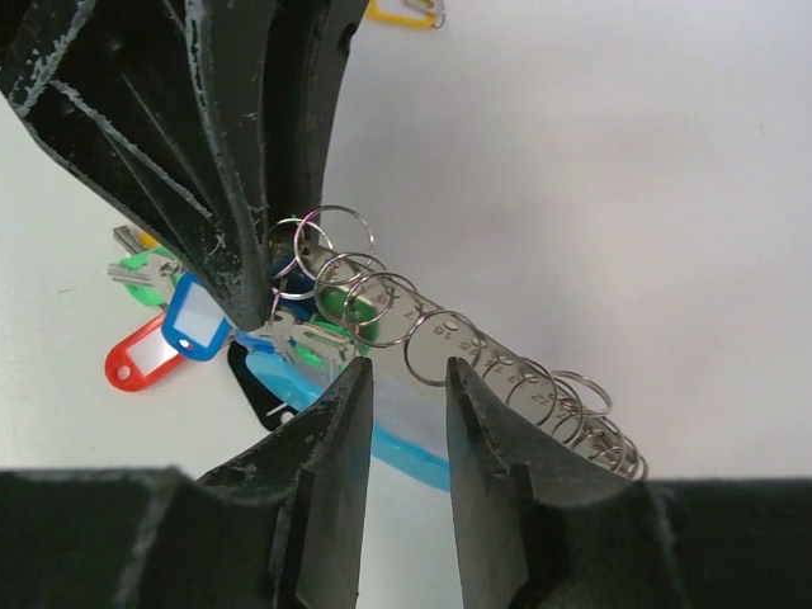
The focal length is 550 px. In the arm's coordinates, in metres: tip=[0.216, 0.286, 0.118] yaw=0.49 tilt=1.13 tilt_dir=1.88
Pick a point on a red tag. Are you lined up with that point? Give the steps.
Red tag: at (142, 358)
Going straight down, the gripper lands at: (401, 369)
Error right in the picture ≈ -0.078 m
Error up in the picture ≈ 0.013 m
Picture right, in the arm's axes = (cos(yaw), sin(yaw)) = (cos(0.49), sin(0.49)) = (0.882, 0.471)
Picture up, in the arm's axes = (-sin(yaw), cos(yaw)) = (-0.471, 0.882)
Move = error right × picture right + error up × picture up = -0.078 × (0.882, 0.471) + 0.013 × (-0.471, 0.882) = (-0.075, -0.025) m
New position = tip + move = (0.216, 0.286) + (-0.075, -0.025) = (0.141, 0.261) m
Distance to move = √((-0.075)² + (-0.025)²) = 0.079 m
Lined up (within 0.02 m)? 0.079 ≥ 0.02, so no
